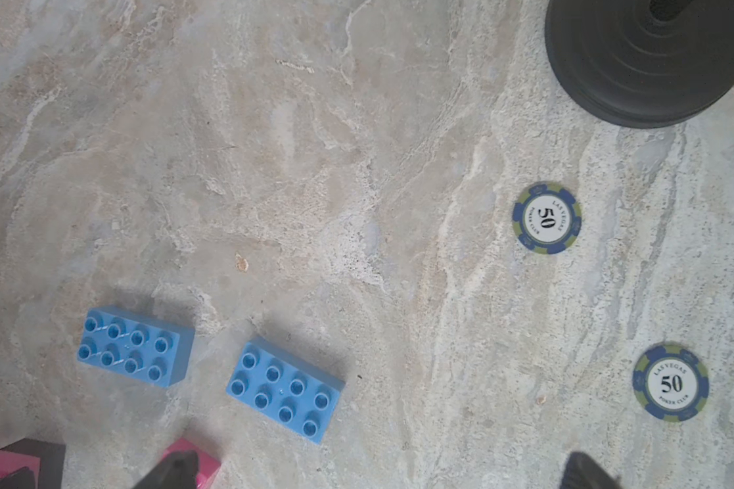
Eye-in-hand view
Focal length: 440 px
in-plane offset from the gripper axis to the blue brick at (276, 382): 59 millimeters to the left, 111 millimeters down
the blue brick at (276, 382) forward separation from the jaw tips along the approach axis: 132 millimeters
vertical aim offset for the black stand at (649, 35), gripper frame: 63 millimeters up
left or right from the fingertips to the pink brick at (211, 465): Left
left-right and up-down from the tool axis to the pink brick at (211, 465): 104 millimeters to the left, 167 millimeters down
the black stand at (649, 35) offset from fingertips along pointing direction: 207 millimeters
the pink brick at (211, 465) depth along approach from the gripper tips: 123 millimeters
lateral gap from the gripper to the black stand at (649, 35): 155 millimeters to the right
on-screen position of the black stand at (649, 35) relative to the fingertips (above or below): Above
